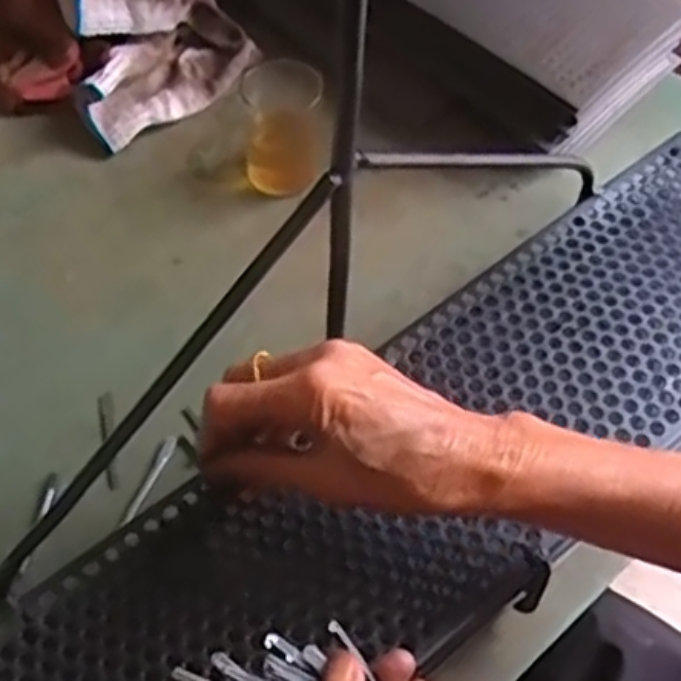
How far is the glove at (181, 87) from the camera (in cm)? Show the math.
Endpoints: (85, 121), (250, 38)
Physical size ≈ 14.9 cm
Apparent size = √((250 - 85)² + (121 - 38)²) = 185 px
Focal length ≈ 900 px
Depth = focal length × physical size / apparent size = 900 × 14.9 / 185 = 72.5 cm
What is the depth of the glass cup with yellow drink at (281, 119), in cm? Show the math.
Endpoints: (283, 58), (283, 198)
Physical size ≈ 10.1 cm
Apparent size = 198 - 58 = 140 px
Depth = focal length × physical size / apparent size = 900 × 10.1 / 140 = 64.9 cm
